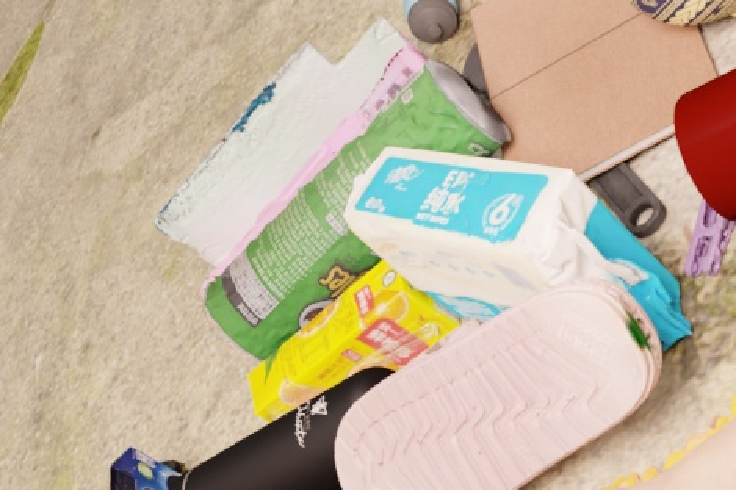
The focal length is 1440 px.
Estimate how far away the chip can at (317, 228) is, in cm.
91.7
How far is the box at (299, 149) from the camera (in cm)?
102.9
